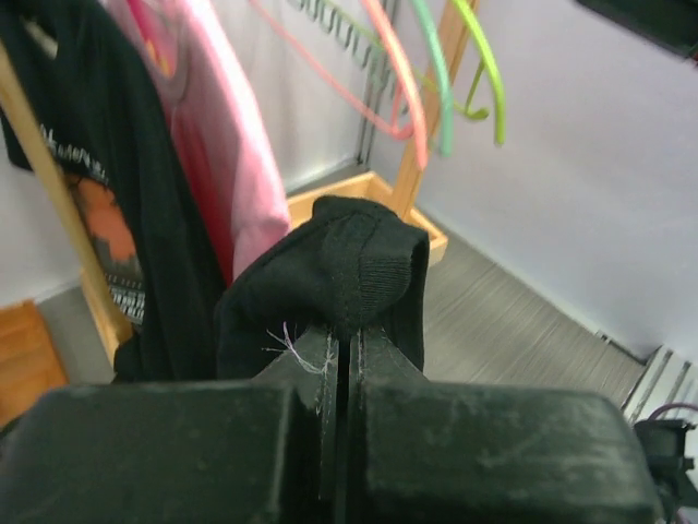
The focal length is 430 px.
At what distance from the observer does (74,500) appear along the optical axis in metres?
0.029

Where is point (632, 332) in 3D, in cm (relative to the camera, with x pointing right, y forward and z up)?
(51.5, 76.9, -12.4)

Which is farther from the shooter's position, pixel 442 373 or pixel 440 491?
pixel 442 373

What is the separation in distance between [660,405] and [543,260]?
1.000 feet

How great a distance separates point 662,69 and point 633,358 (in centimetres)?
45.7

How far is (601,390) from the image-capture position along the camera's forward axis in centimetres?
66.4

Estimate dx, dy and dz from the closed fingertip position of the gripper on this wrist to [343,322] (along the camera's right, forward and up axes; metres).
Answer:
(0.001, -0.038, 0.002)

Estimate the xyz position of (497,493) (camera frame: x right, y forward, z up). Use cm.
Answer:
(1.0, 3.0, -1.6)

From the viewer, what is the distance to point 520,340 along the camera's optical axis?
0.712 meters

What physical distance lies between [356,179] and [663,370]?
2.116 feet

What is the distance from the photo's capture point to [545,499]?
29 mm

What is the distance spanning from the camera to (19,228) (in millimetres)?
584

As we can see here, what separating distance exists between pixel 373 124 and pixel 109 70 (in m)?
0.798

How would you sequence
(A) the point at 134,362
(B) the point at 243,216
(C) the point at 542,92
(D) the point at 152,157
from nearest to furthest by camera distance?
1. (D) the point at 152,157
2. (B) the point at 243,216
3. (A) the point at 134,362
4. (C) the point at 542,92

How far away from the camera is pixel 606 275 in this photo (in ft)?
2.477

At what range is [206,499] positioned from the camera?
29mm

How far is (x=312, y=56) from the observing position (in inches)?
30.30

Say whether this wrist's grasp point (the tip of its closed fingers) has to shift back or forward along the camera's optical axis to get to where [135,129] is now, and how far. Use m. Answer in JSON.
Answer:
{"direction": "forward", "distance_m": 0.100}

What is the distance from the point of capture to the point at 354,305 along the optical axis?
4.42 inches

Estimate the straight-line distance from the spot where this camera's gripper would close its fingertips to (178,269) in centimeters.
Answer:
16.3

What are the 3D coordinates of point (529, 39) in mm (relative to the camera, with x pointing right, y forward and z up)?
(288, 675, 357)

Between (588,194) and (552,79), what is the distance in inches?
7.85

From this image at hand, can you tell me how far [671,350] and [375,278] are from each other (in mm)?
845

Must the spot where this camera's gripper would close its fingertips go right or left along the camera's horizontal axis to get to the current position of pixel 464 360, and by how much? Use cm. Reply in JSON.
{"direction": "right", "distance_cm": 18.3}

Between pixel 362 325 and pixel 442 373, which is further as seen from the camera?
pixel 442 373

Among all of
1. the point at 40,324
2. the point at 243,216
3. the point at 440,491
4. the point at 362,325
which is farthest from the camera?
the point at 40,324
